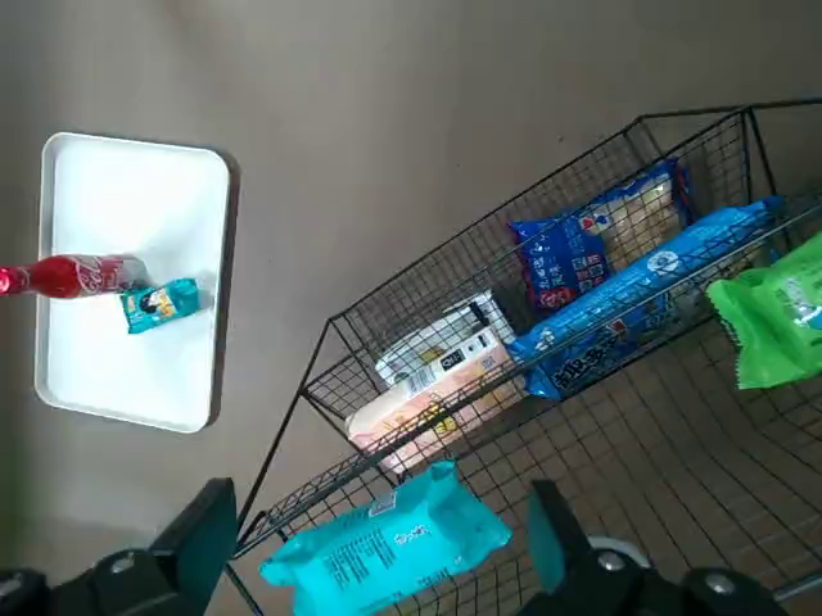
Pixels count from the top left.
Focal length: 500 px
Say whether the green bag at (768, 307) is less than 0.08 metres from the pincer tips.
Answer:
no
